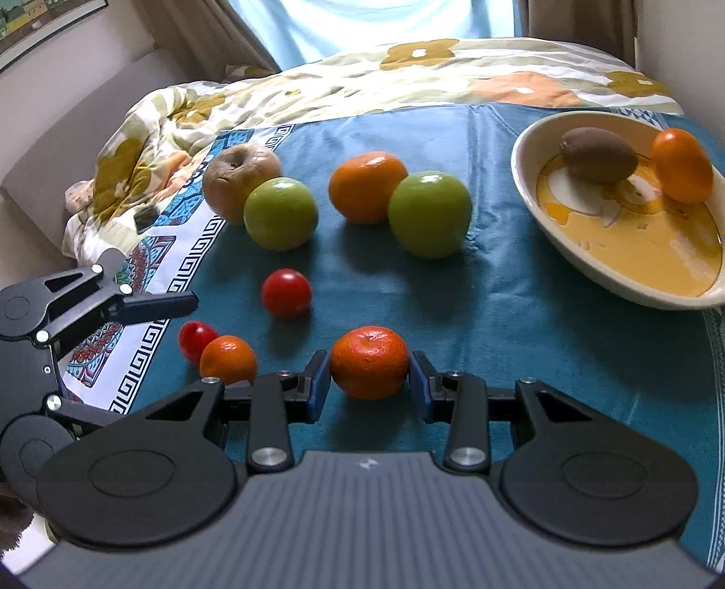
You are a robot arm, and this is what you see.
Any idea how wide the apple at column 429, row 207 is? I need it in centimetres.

5.0 cm

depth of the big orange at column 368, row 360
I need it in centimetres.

13.4 cm

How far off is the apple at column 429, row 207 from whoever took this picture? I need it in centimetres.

18.9 cm

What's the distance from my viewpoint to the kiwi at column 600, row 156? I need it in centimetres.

19.0 cm

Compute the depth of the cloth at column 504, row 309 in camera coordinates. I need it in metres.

0.179 m

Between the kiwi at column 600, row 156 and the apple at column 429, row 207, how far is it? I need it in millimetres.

142 mm

